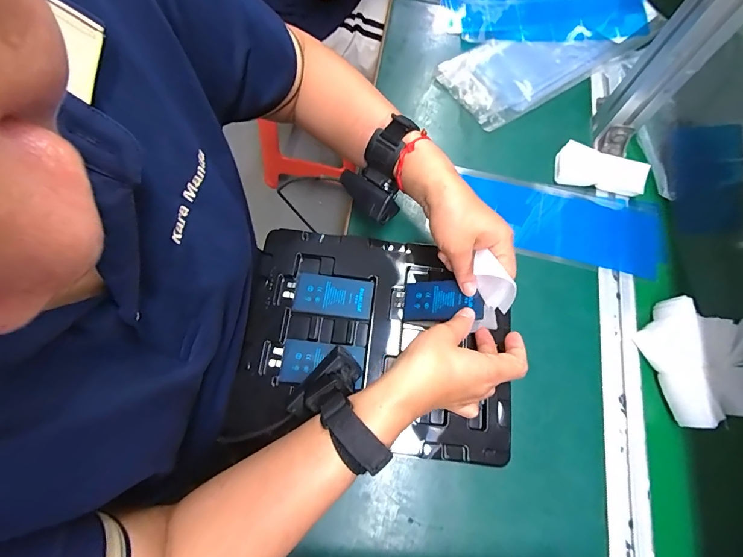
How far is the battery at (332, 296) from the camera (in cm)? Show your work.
Edges: (294, 291), (372, 301)
Actual size ~ 8.5 cm
Size in the image = sqrt((372 - 294)**2 + (301 - 291)**2) = 79 px
Focal length ~ 380 px
Depth = focal length * actual size / size in the image = 380 * 8.5 / 79 = 40.9 cm
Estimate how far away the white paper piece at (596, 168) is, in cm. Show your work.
Edges: (555, 159), (646, 183)
Actual size ~ 11.4 cm
Size in the image = sqrt((646 - 555)**2 + (183 - 159)**2) = 94 px
Depth = focal length * actual size / size in the image = 380 * 11.4 / 94 = 46.1 cm
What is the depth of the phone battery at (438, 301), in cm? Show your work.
Edges: (404, 302), (483, 302)
Actual size ~ 8.2 cm
Size in the image = 483 - 404 = 79 px
Depth = focal length * actual size / size in the image = 380 * 8.2 / 79 = 39.4 cm
